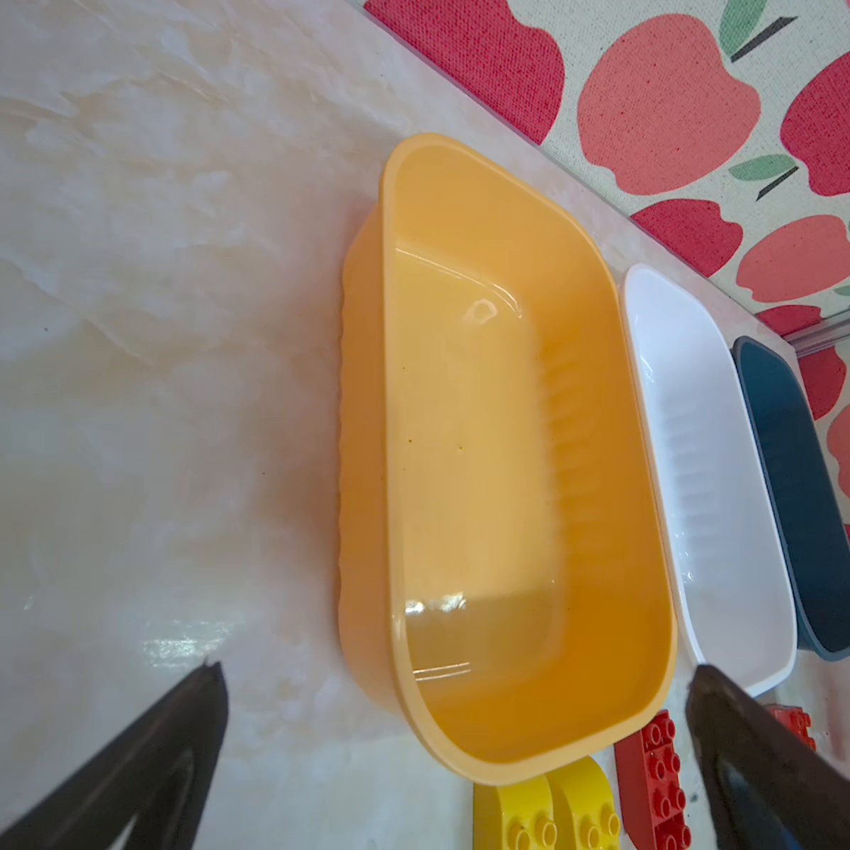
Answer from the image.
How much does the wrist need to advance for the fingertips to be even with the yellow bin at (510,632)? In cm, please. 11.1 centimeters
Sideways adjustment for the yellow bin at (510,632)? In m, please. Right 0.030 meters
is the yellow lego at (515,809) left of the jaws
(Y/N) N
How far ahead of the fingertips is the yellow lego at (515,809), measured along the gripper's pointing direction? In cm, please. 5.1 centimeters
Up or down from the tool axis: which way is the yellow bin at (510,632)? Down
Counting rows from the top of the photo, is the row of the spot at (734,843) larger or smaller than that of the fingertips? Larger
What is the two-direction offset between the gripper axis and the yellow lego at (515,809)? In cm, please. Right 2.7 centimeters / down 14.7 centimeters
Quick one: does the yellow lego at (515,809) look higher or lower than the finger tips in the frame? Lower
